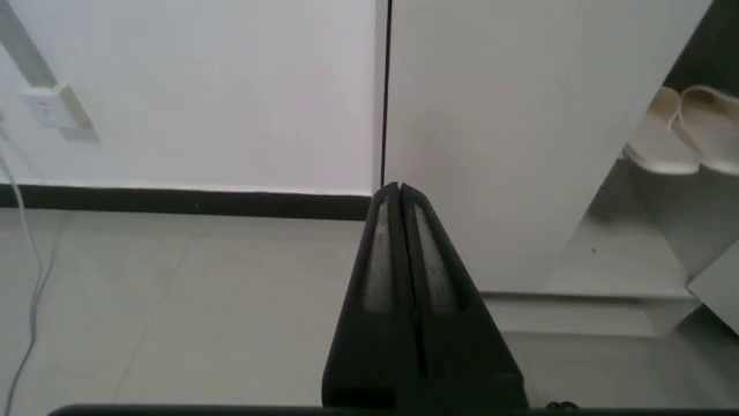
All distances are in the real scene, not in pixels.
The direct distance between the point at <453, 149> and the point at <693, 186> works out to 42 cm.
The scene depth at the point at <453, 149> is 34 cm.
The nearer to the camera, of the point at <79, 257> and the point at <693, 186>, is the point at <693, 186>.
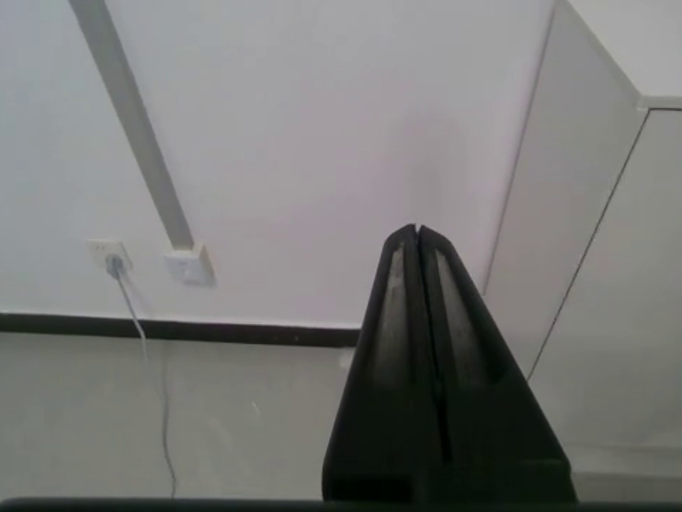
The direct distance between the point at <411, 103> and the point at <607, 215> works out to 30 cm.
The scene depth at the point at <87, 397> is 93 cm.
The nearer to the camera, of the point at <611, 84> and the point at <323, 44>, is the point at <611, 84>.
